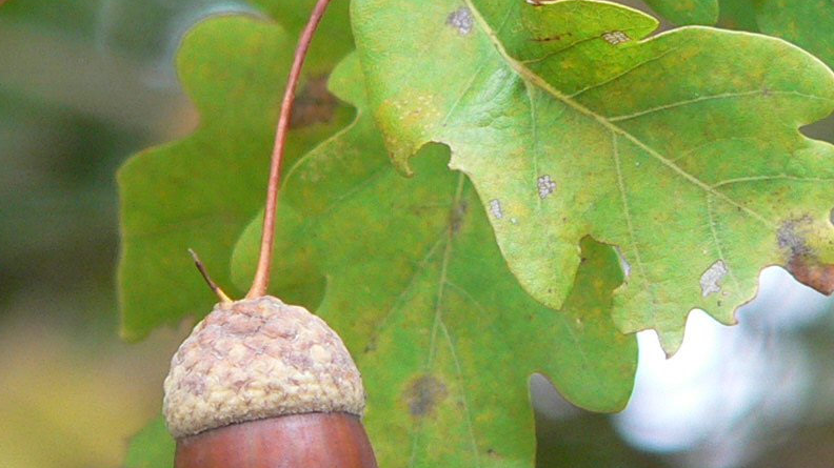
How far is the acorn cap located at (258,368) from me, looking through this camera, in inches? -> 8
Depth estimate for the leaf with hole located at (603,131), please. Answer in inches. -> 8
